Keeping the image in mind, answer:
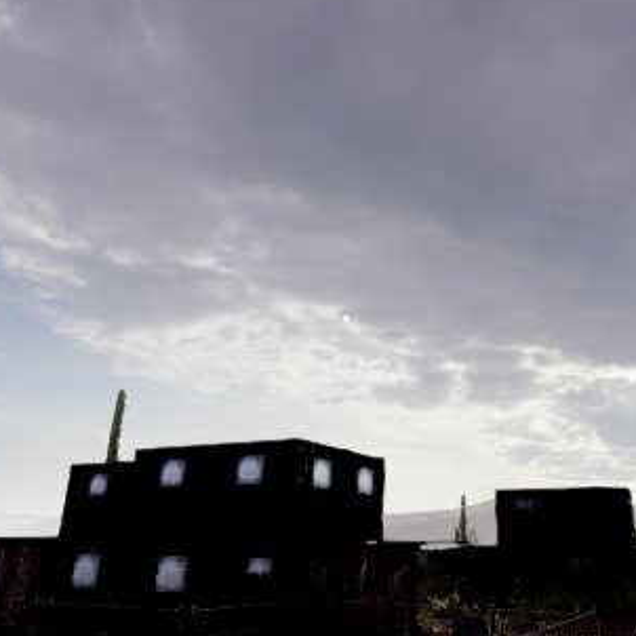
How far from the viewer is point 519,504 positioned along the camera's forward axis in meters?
31.0

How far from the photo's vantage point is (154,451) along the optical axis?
70.3ft

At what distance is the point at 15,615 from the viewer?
61.7 ft

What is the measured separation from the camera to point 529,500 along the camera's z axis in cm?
3085

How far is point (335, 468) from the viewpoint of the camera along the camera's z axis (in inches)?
783

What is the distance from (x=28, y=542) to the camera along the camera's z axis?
19.5 metres

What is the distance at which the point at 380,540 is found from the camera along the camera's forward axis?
21.4 metres
